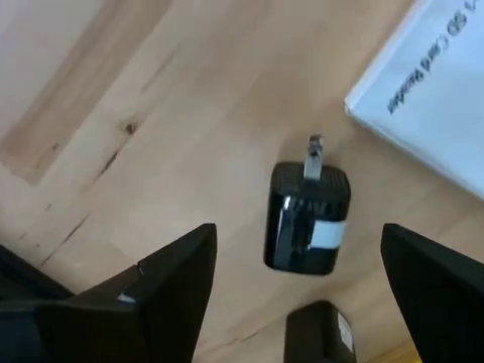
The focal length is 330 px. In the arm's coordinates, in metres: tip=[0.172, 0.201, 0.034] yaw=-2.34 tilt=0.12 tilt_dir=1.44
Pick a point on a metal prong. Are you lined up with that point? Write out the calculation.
Metal prong: at (314, 161)
Where the gripper would land: (307, 215)
Gap right in the picture ~ 0.002 m
Gap up in the picture ~ 0.018 m
Picture right, in the arm's axes = (cos(yaw), sin(yaw)) = (cos(-2.34), sin(-2.34)) = (-0.696, -0.718)
Picture up, in the arm's axes = (-sin(yaw), cos(yaw)) = (0.718, -0.696)
Move = gap right * picture right + gap up * picture up = 0.002 * (-0.696, -0.718) + 0.018 * (0.718, -0.696) = (0.012, -0.014) m
Target = tip + move = (0.172, 0.201) + (0.012, -0.014) = (0.184, 0.187) m
Length of the move = sqrt(0.012**2 + (-0.014)**2) = 0.018 m
Lined up (within 0.02 m)? 0.018 < 0.02, so yes
